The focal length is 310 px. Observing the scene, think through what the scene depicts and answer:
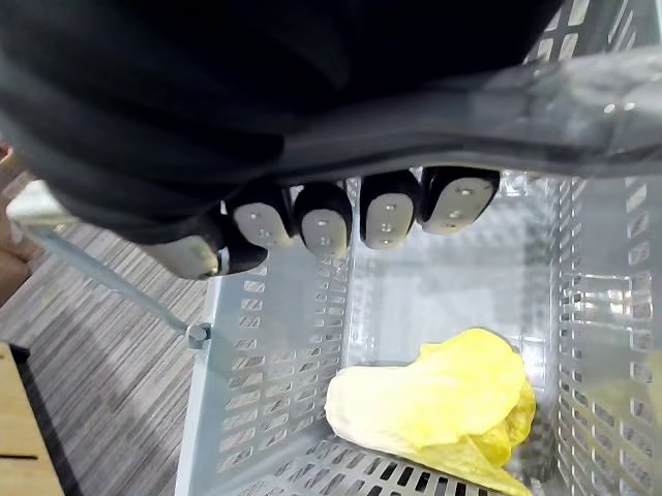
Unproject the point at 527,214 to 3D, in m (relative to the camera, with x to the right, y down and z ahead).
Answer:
(0.184, -0.042, 0.283)

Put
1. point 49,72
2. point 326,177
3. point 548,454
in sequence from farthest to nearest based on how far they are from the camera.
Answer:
point 548,454 → point 326,177 → point 49,72

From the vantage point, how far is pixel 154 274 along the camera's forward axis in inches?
43.24

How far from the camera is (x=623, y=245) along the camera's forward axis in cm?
13.8

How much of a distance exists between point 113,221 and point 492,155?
0.256ft

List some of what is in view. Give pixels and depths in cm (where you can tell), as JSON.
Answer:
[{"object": "pale yellow leafy vegetable", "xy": [433, 403]}, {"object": "pale grey slotted plastic basket", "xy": [279, 361], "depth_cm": 25.3}]

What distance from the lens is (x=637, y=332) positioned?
0.416ft

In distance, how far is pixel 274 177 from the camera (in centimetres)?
7.3

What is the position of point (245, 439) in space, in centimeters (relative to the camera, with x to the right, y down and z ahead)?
(-5.5, 12.8, 22.5)

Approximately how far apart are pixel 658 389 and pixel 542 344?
163mm

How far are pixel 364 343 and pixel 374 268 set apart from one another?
0.265 ft

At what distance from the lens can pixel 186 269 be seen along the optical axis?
0.093 m

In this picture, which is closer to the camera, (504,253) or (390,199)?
(390,199)

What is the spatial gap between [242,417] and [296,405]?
62 millimetres

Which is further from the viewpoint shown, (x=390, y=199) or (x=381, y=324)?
(x=381, y=324)

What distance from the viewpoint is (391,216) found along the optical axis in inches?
3.33

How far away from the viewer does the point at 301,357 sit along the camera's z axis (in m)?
0.276

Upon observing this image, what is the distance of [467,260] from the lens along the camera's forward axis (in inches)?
11.76
